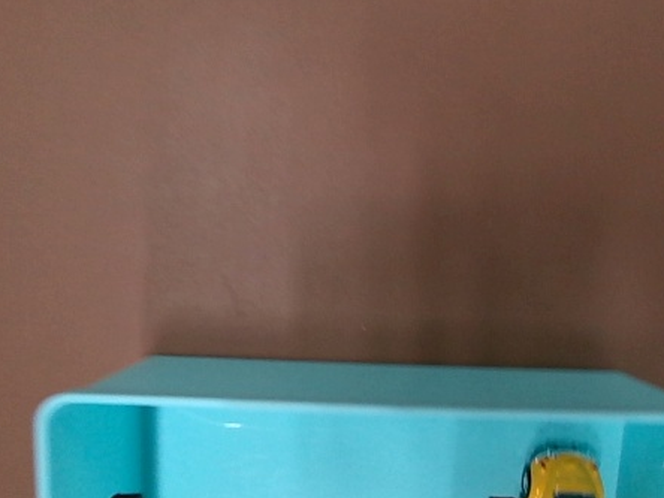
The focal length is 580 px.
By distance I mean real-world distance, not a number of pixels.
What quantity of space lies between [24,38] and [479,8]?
0.245m

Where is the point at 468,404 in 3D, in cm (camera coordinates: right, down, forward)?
(5.7, 6.5, 23.5)

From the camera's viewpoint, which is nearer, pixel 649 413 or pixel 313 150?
pixel 649 413

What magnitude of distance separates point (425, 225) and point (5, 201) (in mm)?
235

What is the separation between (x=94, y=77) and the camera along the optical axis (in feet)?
1.067

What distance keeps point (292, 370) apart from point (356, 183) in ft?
0.355

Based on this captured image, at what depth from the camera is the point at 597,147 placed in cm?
31.9

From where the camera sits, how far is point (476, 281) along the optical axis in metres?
0.326

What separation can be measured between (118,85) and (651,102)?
29.1 centimetres

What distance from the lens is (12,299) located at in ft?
1.103

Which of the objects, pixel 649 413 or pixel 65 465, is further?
pixel 65 465

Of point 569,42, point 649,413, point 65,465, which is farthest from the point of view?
point 569,42

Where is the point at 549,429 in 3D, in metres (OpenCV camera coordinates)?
(0.127, 0.105, 0.326)

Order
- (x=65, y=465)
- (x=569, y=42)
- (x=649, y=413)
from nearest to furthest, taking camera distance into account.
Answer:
(x=649, y=413)
(x=65, y=465)
(x=569, y=42)

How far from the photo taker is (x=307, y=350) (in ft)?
1.089

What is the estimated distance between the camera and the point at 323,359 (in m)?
0.332

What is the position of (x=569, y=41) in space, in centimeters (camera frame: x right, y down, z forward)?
(12.9, -11.2, 31.5)

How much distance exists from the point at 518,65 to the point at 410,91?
2.37 inches

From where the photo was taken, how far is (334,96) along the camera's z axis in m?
0.322

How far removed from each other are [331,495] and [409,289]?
13.0cm

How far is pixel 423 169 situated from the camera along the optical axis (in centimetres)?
32.3

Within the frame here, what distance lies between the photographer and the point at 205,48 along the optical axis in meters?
0.322

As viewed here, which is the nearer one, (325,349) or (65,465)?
(65,465)
